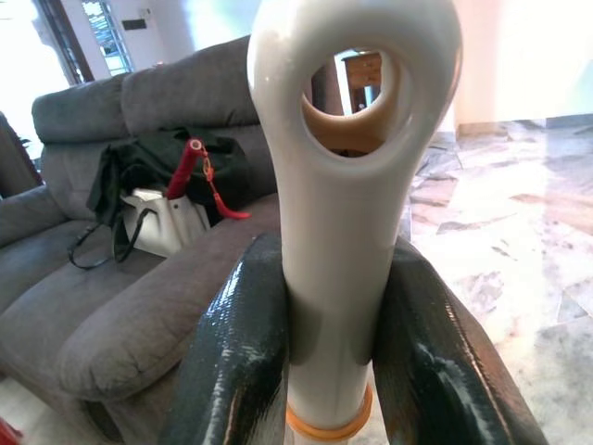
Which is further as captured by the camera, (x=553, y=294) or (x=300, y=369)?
(x=553, y=294)

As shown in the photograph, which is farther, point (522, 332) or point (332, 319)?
point (522, 332)

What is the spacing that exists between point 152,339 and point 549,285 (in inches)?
45.95

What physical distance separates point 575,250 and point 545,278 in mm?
195

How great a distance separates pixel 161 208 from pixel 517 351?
982 millimetres

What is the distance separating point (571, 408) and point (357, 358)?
103.0cm

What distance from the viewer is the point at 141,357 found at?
1.822 ft

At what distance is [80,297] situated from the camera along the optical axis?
0.876 m

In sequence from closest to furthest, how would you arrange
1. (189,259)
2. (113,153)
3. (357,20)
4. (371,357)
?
(357,20) < (371,357) < (189,259) < (113,153)

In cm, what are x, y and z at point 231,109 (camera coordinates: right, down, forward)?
(-17.5, -28.5, 96.5)

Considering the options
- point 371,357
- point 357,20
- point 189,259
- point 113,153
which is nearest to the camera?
point 357,20

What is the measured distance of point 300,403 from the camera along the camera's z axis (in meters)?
0.091

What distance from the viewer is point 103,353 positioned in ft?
1.831

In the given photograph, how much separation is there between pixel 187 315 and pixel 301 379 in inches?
22.82

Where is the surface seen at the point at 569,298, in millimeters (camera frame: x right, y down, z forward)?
(793, 230, 1101)

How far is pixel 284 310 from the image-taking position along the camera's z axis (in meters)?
0.067

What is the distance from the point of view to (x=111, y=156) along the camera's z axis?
965mm

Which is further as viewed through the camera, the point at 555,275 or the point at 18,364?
the point at 555,275

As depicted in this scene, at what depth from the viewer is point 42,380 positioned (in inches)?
31.39

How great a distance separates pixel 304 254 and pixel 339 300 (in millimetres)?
11

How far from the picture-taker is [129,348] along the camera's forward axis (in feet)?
1.834

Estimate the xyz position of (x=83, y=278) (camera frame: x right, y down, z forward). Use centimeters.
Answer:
(-54.3, 14.6, 94.5)

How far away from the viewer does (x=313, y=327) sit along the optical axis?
0.240 feet
